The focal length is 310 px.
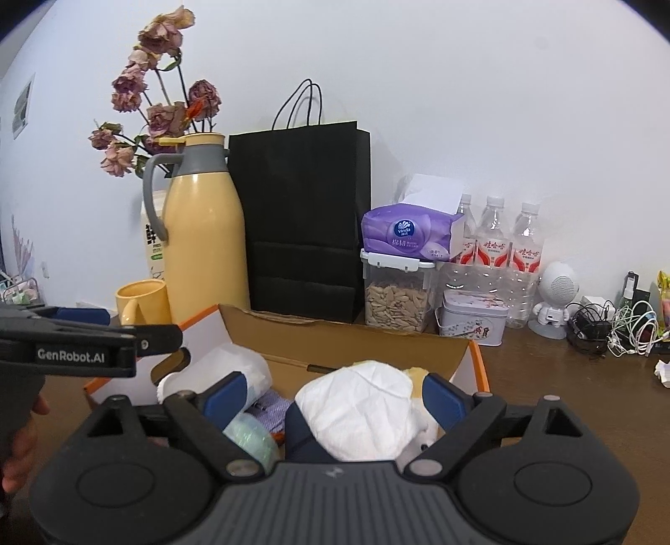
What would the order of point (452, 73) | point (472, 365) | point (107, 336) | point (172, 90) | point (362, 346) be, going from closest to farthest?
point (107, 336)
point (472, 365)
point (362, 346)
point (452, 73)
point (172, 90)

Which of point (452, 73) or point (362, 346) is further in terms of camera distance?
point (452, 73)

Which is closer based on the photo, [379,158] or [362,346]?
[362,346]

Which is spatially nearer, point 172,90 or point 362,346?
point 362,346

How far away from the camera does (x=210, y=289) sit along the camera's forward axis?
43.5cm

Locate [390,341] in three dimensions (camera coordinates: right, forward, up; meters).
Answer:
(0.060, 0.344, -0.043)

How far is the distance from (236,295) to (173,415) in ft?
1.351

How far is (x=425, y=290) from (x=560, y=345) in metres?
0.275

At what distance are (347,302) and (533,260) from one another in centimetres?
33.2

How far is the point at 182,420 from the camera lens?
0.071 m

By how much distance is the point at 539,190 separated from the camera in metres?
0.451

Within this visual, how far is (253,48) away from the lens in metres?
0.499

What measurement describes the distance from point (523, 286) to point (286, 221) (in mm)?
427

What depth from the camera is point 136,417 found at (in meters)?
0.068

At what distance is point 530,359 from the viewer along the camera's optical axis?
1.326ft

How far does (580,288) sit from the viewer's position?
1.574ft

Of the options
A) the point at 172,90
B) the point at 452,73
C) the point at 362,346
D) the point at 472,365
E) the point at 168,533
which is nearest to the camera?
the point at 168,533

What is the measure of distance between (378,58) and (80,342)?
62.1 centimetres

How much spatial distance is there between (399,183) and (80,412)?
583mm

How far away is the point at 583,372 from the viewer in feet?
1.168

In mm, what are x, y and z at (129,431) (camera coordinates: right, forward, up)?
(-53, 61, -33)

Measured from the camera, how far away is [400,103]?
0.476m

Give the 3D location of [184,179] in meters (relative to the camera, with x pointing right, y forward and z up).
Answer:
(-0.219, 0.387, 0.177)
